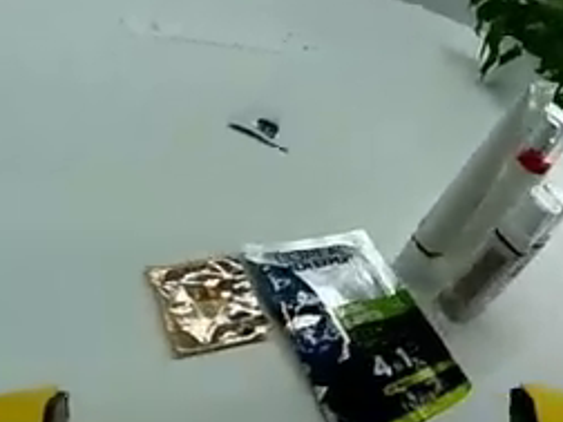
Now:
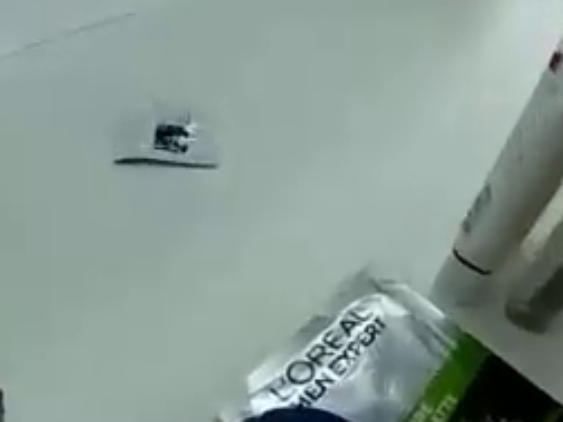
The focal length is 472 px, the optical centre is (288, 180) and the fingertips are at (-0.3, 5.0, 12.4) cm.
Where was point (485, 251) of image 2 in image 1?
[431, 237]
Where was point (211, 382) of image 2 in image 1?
[234, 238]
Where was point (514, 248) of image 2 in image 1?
[451, 241]
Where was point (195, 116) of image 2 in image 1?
[282, 123]
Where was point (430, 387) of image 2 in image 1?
[366, 300]
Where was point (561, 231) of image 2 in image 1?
[480, 236]
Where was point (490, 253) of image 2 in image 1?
[434, 240]
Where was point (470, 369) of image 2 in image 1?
[398, 307]
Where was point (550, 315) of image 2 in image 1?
[466, 304]
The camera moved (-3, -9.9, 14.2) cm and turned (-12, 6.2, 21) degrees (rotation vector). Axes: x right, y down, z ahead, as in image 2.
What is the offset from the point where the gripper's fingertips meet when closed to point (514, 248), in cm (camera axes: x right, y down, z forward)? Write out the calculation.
In image 1: (451, 241)
Lens distortion: noticeable, but triangulation still works here
Without the rotation = (451, 241) rotated by (12, -6.2, -21) degrees = (390, 92)
Parallax in y = 92 - 248 = -156 px
Pixels from centre = 92 - 180 = -88 px
Depth = (focal length × move down - pixels from centre × move ahead) / parallax = (472 × (-9.9) - (-88) × 14.2) / (-156) = (-4672.8 - (-1249.6)) / (-156) = -3423.2 / (-156) = 21.9 cm
Right of the camera ≈ 11.5 cm
Down from the camera ≈ 3.5 cm
From the fingertips = (right, down, depth) - fingertips = (11.5, 3.5, 21.9) - (-0.3, 5.0, 12.4) = (11.8, -1.5, 9.5) cm
Between the fingers? no
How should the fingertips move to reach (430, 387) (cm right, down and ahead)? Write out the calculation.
In image 1: (366, 300)
Lens distortion: too large to triangulate
Depth by eye ≈ 19.7 cm
Right of the camera ≈ 6.6 cm
Down from the camera ≈ 9.6 cm
From the fingertips = (right, down, depth) - fingertips = (6.6, 9.6, 19.7) - (-0.3, 5.0, 12.4) = (6.9, 4.6, 7.3) cm
Between the fingers? no
